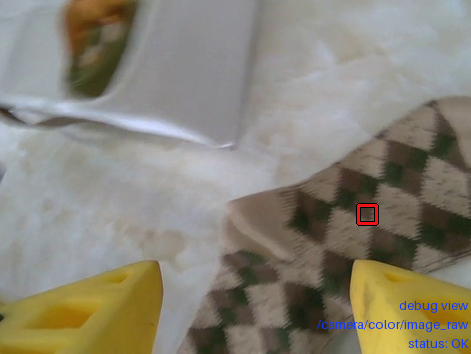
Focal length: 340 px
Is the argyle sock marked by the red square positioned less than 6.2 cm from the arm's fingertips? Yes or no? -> No
